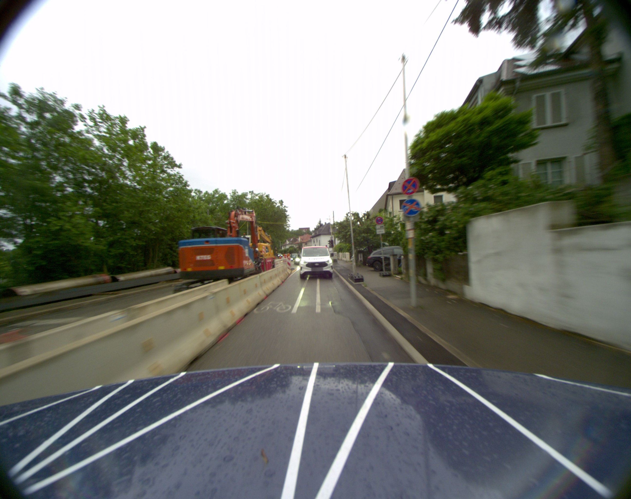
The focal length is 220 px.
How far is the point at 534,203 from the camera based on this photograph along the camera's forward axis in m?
5.37

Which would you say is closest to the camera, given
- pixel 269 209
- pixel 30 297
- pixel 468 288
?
pixel 468 288

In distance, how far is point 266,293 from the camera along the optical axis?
8154 millimetres

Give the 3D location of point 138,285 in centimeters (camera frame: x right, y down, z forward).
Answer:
(-955, 181, 1188)

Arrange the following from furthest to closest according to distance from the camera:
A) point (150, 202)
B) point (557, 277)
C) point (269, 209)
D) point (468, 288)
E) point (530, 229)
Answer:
point (269, 209) → point (150, 202) → point (468, 288) → point (530, 229) → point (557, 277)

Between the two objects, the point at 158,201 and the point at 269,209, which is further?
the point at 269,209

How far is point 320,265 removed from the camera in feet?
45.2

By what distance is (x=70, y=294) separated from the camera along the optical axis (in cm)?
866

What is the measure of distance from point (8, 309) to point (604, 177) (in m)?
17.7

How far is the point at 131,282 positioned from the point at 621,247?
16.0 metres

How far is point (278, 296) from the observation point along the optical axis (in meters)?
8.43

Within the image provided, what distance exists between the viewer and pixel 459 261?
573cm

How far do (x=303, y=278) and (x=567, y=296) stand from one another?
11061mm

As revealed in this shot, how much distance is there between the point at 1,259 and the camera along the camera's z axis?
893 cm

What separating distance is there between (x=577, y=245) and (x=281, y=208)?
52.8 m

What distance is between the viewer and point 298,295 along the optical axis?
28.1 feet

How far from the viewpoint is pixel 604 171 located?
5.89 m

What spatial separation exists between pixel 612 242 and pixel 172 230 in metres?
20.2

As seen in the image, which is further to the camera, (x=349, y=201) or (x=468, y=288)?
(x=349, y=201)

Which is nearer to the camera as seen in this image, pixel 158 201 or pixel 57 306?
pixel 57 306

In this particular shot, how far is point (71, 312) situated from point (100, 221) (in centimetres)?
1067

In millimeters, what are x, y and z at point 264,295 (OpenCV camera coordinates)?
(-1865, 1542, 7823)

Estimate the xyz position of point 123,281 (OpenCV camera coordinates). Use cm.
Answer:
(-986, 152, 1132)
